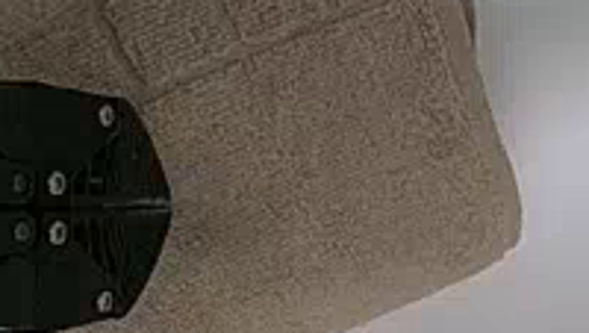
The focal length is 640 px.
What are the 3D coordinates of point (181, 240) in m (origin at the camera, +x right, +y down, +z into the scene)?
(-0.036, 0.024, 0.213)

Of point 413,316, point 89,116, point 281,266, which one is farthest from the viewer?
point 413,316

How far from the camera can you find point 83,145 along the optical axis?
0.544ft

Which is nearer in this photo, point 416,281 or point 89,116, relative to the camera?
point 89,116

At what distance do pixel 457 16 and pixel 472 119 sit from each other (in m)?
0.037

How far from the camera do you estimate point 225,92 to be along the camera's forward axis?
200mm

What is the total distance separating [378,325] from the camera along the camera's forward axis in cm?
29.8

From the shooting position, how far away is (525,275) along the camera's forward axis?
0.307 m

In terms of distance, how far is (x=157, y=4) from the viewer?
0.184m

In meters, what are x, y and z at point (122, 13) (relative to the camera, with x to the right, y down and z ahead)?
(-0.046, -0.041, 0.184)

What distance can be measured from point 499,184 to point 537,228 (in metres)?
0.085

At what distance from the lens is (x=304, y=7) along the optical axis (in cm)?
19.0

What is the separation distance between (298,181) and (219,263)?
0.038m

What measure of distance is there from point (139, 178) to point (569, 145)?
19.0 cm

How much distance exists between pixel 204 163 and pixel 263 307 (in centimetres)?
5.6

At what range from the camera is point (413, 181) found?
222mm

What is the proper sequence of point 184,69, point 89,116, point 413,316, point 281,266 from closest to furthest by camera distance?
point 89,116, point 184,69, point 281,266, point 413,316

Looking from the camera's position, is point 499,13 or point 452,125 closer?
point 452,125

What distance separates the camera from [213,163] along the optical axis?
0.209 metres

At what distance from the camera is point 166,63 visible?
193mm

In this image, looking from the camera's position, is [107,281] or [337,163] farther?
[337,163]

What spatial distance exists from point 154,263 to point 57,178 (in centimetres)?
5.0

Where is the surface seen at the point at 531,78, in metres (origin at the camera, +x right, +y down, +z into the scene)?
(0.099, -0.037, 0.258)
